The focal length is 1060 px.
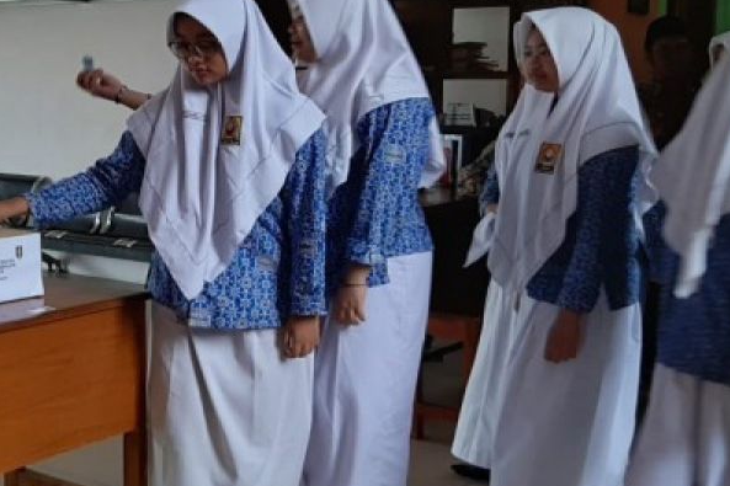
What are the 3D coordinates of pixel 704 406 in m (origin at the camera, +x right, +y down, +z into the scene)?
(0.69, 0.34, 2.33)

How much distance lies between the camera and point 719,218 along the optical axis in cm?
217

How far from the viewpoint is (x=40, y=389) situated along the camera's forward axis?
235cm

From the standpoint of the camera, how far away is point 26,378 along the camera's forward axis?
2.31 m

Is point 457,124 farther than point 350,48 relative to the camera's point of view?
Yes

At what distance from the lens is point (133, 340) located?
258 cm

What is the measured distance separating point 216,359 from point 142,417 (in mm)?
311

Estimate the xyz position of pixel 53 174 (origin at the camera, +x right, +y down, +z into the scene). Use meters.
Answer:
(-1.77, -0.39, 5.88)

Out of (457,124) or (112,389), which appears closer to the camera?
(112,389)

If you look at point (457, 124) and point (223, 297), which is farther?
point (457, 124)

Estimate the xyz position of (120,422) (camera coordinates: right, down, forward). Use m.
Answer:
(-0.60, 0.44, 2.56)

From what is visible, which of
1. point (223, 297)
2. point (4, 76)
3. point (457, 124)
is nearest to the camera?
point (223, 297)

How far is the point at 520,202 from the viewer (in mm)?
2815

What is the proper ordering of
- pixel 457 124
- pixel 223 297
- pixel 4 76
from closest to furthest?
pixel 223 297 < pixel 457 124 < pixel 4 76

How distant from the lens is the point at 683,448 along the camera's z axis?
7.76ft

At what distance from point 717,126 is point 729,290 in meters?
0.33

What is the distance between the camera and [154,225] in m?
2.42

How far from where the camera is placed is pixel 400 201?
2.72 metres

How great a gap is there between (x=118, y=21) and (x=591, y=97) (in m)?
3.45

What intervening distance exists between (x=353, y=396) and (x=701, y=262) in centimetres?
97

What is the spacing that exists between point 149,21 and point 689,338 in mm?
3774

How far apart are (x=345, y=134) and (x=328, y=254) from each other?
31 cm

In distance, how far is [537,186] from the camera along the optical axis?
2737mm
